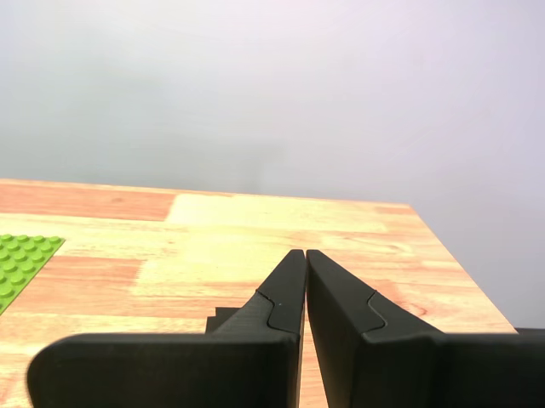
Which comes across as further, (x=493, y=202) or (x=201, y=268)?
(x=493, y=202)

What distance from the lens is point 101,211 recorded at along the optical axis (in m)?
0.431

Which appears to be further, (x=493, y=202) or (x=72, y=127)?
(x=493, y=202)

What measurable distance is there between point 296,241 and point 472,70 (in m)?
0.814

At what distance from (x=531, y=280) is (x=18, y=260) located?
156.9cm

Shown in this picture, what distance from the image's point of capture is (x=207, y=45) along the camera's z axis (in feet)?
2.772

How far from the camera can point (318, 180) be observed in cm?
104.1

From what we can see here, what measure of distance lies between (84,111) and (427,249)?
2.972 ft

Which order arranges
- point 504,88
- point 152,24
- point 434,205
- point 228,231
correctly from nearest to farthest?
1. point 228,231
2. point 152,24
3. point 504,88
4. point 434,205

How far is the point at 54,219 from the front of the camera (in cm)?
40.5

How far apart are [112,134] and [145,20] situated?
0.313 m

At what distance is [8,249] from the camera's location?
34.6 centimetres

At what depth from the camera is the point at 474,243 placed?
1.178 m

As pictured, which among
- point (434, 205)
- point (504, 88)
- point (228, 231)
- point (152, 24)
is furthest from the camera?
point (434, 205)

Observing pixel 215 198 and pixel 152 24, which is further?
pixel 152 24

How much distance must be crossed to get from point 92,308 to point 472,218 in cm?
117.3

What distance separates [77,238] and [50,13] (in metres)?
0.714

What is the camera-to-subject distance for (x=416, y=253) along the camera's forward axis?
16.52 inches

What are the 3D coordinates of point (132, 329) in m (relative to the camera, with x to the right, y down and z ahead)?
(-0.121, 0.105, 0.277)

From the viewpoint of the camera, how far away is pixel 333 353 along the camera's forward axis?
0.244ft

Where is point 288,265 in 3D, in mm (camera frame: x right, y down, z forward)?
(3, 17, 90)

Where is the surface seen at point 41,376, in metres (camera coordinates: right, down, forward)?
(-0.025, 0.018, 0.035)

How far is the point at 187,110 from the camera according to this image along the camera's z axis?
916 millimetres
